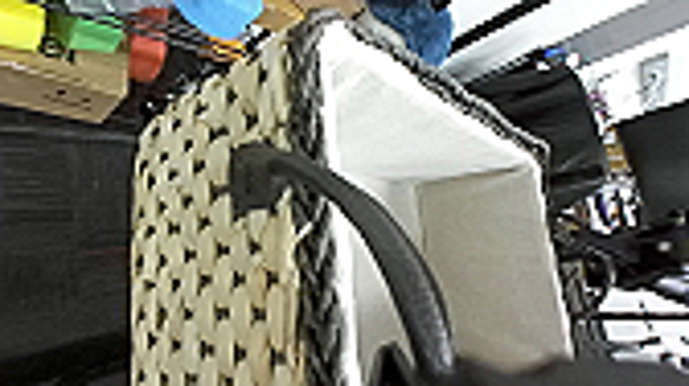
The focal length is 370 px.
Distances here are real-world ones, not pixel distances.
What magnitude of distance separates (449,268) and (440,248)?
0.094 ft

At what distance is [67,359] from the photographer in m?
0.80

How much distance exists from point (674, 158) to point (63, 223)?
248.2cm

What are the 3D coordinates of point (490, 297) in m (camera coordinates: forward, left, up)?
(0.464, -0.190, -0.119)

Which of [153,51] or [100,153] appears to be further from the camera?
[100,153]

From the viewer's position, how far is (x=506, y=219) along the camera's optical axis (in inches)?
17.89

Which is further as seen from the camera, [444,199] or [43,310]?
[43,310]

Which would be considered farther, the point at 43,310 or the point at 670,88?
the point at 670,88

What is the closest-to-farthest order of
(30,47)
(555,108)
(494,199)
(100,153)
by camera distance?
(494,199) → (30,47) → (100,153) → (555,108)

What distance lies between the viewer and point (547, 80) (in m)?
1.42

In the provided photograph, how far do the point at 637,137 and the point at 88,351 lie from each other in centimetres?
244.2

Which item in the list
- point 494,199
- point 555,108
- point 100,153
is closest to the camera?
point 494,199

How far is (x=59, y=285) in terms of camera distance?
821 millimetres

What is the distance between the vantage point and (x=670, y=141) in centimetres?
179.5

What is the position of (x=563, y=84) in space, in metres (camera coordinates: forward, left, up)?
(1.383, -0.848, 0.450)

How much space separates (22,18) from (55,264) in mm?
542

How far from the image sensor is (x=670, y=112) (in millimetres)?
1792

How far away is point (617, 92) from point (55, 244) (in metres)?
2.98

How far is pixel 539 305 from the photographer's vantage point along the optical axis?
1.416ft

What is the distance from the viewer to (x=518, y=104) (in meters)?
1.45

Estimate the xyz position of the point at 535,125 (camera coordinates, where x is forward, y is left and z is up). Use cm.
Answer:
(139.6, -74.5, 29.7)

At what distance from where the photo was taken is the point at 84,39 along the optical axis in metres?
0.60

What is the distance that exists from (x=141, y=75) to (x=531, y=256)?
0.81m
